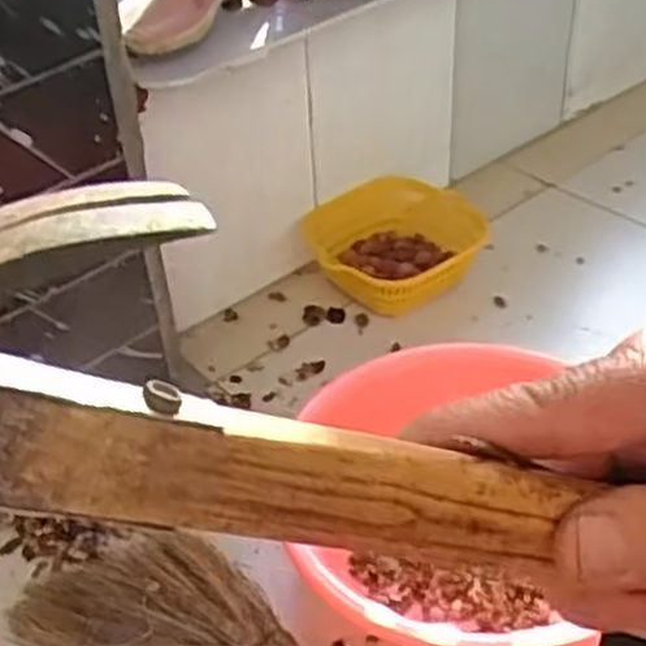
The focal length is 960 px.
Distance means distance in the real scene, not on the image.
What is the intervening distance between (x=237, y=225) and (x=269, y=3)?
0.848ft

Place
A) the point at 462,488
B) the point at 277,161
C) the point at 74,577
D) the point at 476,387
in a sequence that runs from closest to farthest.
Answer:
the point at 462,488, the point at 74,577, the point at 476,387, the point at 277,161

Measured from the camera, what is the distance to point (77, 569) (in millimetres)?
907

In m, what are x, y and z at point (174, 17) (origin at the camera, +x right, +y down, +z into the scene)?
(-0.144, -0.298, 0.929)

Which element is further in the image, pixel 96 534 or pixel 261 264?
pixel 261 264

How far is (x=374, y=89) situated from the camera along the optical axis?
1.325 metres

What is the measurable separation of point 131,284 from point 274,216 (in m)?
0.256

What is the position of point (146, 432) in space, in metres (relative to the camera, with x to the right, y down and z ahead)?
(-0.031, 0.019, 0.167)

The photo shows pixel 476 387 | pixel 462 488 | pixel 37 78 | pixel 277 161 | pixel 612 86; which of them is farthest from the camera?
pixel 612 86

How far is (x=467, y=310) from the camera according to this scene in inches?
47.50

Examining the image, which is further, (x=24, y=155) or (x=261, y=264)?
(x=261, y=264)

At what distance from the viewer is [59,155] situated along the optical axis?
0.819 meters

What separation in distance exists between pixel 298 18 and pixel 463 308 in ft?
1.322

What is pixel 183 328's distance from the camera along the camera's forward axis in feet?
3.996

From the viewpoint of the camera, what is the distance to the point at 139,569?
878mm

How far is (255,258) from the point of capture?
1.187m

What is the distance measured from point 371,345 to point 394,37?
15.58 inches

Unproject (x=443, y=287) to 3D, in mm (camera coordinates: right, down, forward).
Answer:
(153, -45, 1230)

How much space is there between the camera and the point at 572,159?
4.885ft

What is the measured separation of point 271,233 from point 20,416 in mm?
1018

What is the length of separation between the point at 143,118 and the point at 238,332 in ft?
1.082

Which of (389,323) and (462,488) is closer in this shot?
(462,488)

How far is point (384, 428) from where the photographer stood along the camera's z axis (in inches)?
37.67
